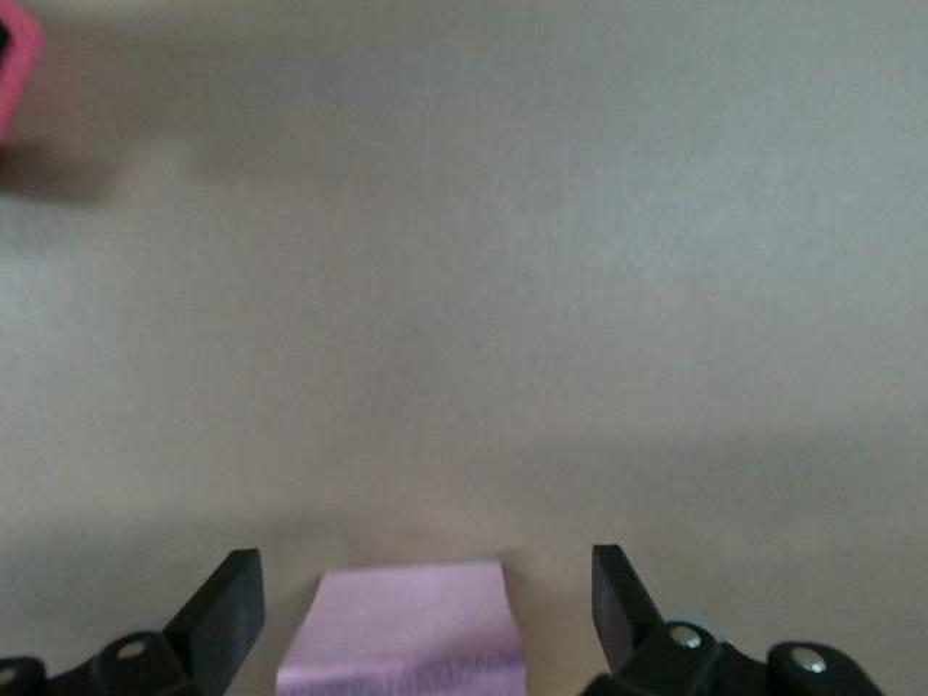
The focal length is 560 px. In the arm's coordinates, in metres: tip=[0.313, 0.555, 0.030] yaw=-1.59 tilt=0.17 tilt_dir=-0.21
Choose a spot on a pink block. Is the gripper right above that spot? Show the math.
Pink block: at (408, 625)
Going straight down, the gripper lands at: (432, 525)
Error right in the image ≈ -0.007 m
Error up in the image ≈ -0.018 m
Image right, in the arm's axes = (cos(yaw), sin(yaw)) = (cos(-1.59), sin(-1.59)) = (-0.019, -1.000)
Image up, in the arm's axes = (-sin(yaw), cos(yaw)) = (1.000, -0.019)
Move = error right × image right + error up × image up = -0.007 × (-0.019, -1.000) + (-0.018) × (1.000, -0.019) = (-0.018, 0.007) m
Target = tip + move = (0.313, 0.555) + (-0.018, 0.007) = (0.295, 0.562) m
Distance to move = √((-0.018)² + 0.007²) = 0.019 m
Lined up (within 0.02 m)? 0.019 < 0.02, so yes
